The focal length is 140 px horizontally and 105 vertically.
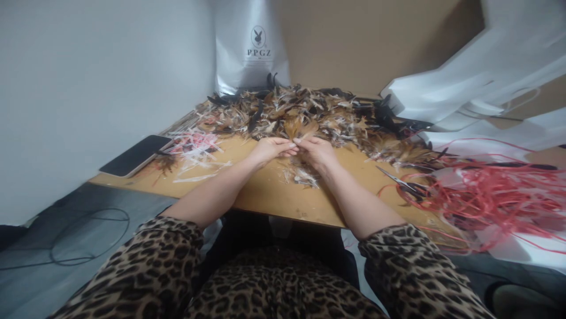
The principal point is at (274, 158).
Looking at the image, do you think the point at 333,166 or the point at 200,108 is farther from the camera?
the point at 200,108

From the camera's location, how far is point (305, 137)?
0.315 metres

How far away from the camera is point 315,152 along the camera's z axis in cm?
29.7

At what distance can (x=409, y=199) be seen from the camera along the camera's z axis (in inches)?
12.86

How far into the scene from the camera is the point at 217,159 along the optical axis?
380mm

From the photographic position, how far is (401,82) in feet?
2.052

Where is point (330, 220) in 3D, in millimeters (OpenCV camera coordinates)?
(117, 171, 290)

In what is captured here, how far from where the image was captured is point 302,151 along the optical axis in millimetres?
341

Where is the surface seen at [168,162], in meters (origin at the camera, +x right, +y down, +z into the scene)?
(-0.266, 0.016, 0.351)

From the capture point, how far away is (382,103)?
61.8cm

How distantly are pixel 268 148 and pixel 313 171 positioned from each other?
0.496ft

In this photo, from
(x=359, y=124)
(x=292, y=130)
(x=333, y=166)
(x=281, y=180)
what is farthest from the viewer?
(x=359, y=124)

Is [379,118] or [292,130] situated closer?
[292,130]

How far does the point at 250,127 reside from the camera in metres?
0.417

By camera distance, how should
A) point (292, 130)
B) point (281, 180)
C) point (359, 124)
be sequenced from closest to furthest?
1. point (292, 130)
2. point (281, 180)
3. point (359, 124)

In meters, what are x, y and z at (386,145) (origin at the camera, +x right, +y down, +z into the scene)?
(0.310, -0.045, 0.385)

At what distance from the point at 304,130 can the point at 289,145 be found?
5.5cm

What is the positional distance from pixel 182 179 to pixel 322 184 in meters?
0.335

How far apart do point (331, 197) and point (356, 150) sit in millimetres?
220

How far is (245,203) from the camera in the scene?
12.02 inches

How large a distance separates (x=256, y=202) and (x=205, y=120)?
0.403 m

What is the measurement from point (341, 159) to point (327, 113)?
18.6 cm
